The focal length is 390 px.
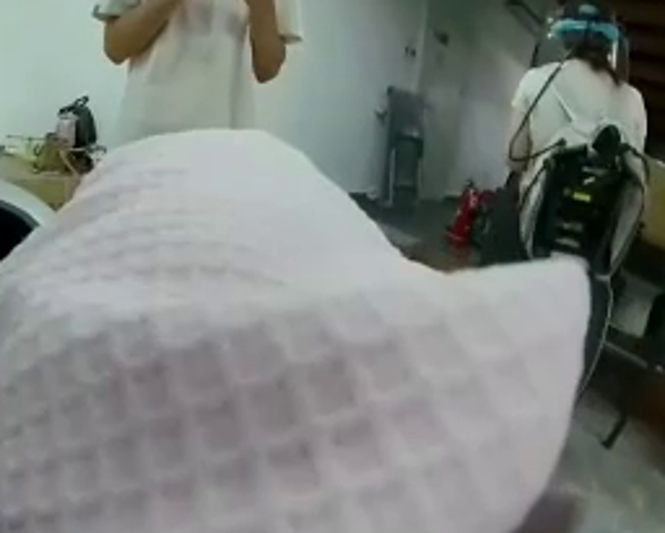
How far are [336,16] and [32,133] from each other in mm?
2488

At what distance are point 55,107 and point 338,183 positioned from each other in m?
2.505

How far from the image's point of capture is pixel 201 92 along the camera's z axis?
0.745m

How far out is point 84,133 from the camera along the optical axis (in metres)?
1.656

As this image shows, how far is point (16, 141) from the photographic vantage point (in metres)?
1.535

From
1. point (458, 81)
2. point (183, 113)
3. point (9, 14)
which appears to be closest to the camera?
point (183, 113)

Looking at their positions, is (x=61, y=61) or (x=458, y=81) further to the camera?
(x=458, y=81)

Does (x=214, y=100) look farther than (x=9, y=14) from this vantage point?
No

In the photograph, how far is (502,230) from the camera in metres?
2.444

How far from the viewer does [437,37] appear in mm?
4000

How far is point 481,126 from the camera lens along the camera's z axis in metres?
4.679

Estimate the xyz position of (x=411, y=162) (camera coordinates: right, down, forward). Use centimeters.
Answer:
(77.0, -94.5, 388.5)

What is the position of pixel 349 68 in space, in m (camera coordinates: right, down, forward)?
(0.234, -1.617, 3.237)

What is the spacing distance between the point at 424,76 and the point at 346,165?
136.0 cm

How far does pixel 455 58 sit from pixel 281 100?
2.530 m

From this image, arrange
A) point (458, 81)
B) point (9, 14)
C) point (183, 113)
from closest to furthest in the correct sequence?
1. point (183, 113)
2. point (9, 14)
3. point (458, 81)

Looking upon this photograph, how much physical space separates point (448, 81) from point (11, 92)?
4.267 metres

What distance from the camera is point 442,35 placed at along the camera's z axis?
4.038 metres

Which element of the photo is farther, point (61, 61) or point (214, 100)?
point (61, 61)

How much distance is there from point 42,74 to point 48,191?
93.9 centimetres

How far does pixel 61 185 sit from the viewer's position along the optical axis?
4.186 ft

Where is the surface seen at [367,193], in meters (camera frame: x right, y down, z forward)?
(0.352, -0.687, 3.985)

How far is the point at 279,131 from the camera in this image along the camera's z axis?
2.938 m
